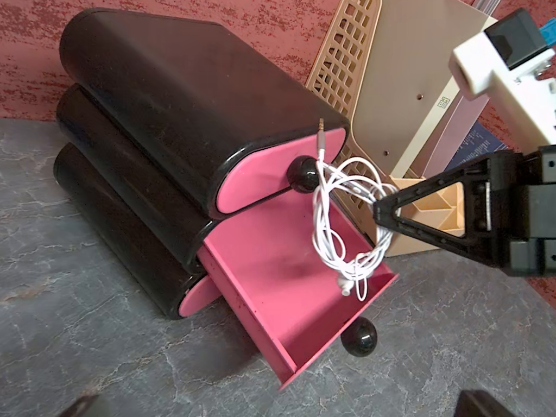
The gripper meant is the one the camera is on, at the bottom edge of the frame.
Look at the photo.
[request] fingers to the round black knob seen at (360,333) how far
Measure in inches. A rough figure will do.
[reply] approximately 9 in
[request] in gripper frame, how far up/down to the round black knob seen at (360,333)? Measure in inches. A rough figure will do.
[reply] down by 5 in
